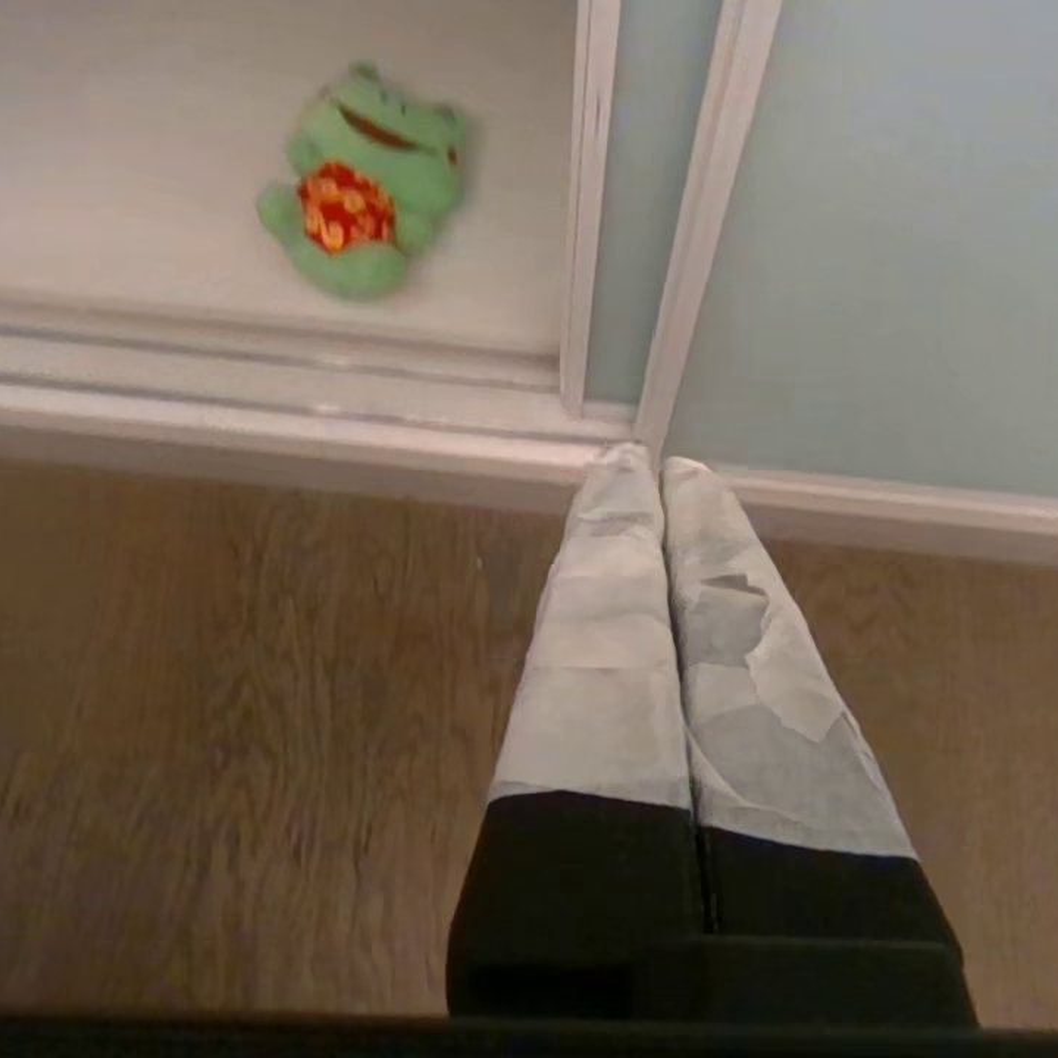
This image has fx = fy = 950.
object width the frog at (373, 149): 5.0 inches.
